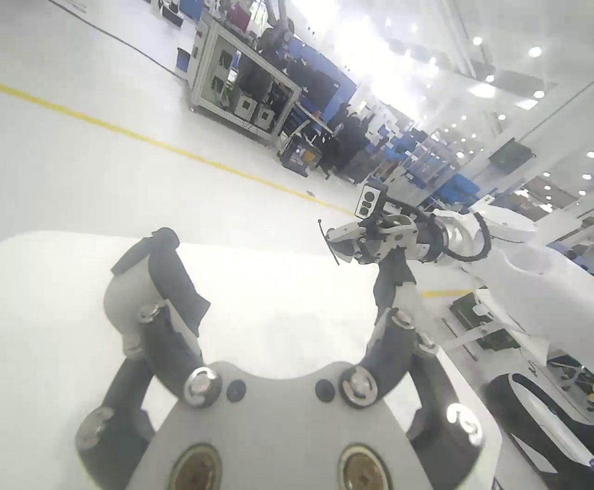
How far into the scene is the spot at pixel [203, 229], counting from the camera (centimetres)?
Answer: I'd say 146.6 cm.
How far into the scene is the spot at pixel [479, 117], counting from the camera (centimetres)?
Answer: I'd say 493.6 cm.
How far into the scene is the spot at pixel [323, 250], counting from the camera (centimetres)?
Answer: I'd say 216.7 cm.
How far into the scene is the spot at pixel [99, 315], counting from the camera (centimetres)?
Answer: I'd say 27.5 cm.
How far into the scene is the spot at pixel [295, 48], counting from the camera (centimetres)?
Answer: I'd say 297.0 cm.
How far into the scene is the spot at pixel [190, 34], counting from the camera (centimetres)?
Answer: I'd say 462.5 cm.
